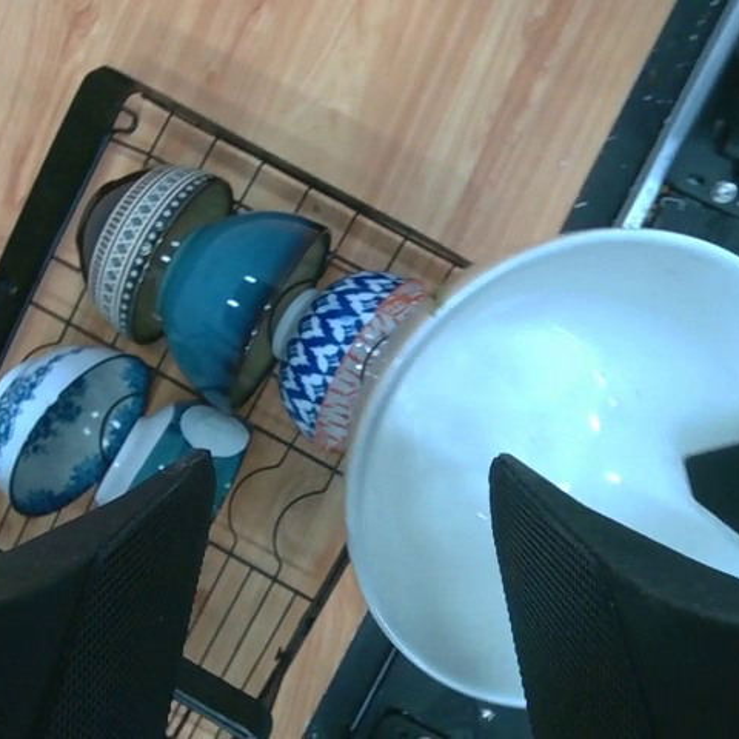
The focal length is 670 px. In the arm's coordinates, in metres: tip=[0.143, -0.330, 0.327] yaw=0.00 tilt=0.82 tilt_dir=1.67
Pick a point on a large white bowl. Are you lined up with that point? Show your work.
Large white bowl: at (619, 354)
Spot straight below the gripper: (348, 458)
Error right in the image ≈ 0.069 m
Error up in the image ≈ 0.023 m
Image right, in the arm's axes = (cos(yaw), sin(yaw)) = (cos(0.00), sin(0.00)) = (1.000, 0.000)
Image up, in the arm's axes = (-sin(yaw), cos(yaw)) = (0.000, 1.000)
Move = error right × image right + error up × image up = 0.069 × (1.000, 0.000) + 0.023 × (0.000, 1.000) = (0.069, 0.023) m
Target = tip + move = (0.143, -0.330) + (0.069, 0.023) = (0.212, -0.307) m
Length of the move = √(0.069² + 0.023²) = 0.073 m
Lined up (within 0.02 m)? 0.073 ≥ 0.02, so no
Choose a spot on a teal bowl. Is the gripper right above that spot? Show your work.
Teal bowl: at (251, 257)
Spot straight below the gripper: (348, 458)
Error right in the image ≈ -0.076 m
Error up in the image ≈ 0.067 m
Image right, in the arm's axes = (cos(yaw), sin(yaw)) = (cos(0.00), sin(0.00)) = (1.000, 0.000)
Image up, in the arm's axes = (-sin(yaw), cos(yaw)) = (0.000, 1.000)
Move = error right × image right + error up × image up = -0.076 × (1.000, 0.000) + 0.067 × (0.000, 1.000) = (-0.076, 0.067) m
Target = tip + move = (0.143, -0.330) + (-0.076, 0.067) = (0.067, -0.263) m
Length of the move = √((-0.076)² + 0.067²) = 0.101 m
Lined up (within 0.02 m)? 0.101 ≥ 0.02, so no
